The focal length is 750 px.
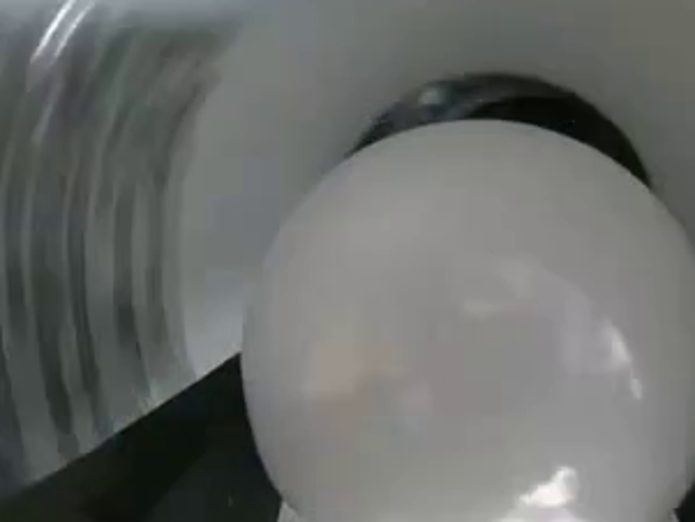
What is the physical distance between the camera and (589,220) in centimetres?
7.5

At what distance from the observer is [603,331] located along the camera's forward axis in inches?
2.87

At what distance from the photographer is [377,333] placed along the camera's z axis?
76 mm

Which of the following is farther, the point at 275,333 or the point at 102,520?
the point at 275,333

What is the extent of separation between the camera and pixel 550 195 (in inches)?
2.98

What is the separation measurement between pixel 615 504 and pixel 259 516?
0.04 metres

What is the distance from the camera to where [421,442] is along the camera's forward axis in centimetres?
7.6

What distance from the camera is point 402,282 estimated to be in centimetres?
7.6

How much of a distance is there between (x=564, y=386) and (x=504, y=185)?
0.069ft

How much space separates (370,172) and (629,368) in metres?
0.03

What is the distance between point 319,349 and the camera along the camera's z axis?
0.08 meters

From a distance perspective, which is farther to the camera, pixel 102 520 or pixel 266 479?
pixel 266 479

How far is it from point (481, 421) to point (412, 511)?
12 millimetres

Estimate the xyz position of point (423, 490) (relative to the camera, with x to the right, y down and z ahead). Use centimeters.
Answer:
(0.8, 2.4, 7.7)

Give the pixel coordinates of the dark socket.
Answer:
(495, 112)

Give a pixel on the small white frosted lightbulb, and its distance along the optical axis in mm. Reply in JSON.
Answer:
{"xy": [481, 366], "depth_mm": 75}

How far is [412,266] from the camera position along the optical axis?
0.08 m

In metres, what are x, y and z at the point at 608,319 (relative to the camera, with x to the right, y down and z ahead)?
(0.026, 0.006, 0.073)
